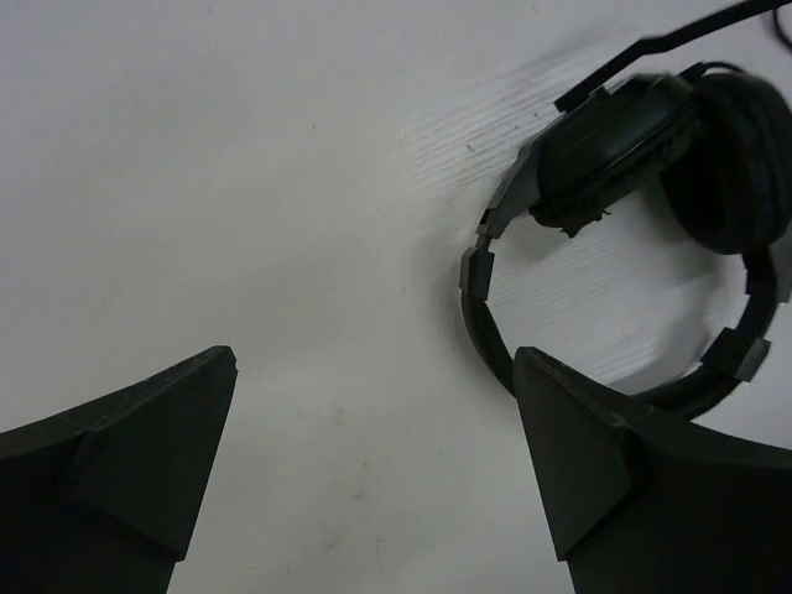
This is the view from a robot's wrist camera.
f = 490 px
Should a stitched panorama frame go on the left or right edge to reveal more space on the side of the gripper opposite the headphones?
Answer:
left
To centre the earcup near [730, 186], which direction would be counterproductive to pan, left or right?
Answer:
left
With 12 o'clock as straight ahead, which is closer to the direction of the headphones for a viewer in front of the camera looking back at it: 3 o'clock or 9 o'clock?
Answer:
9 o'clock
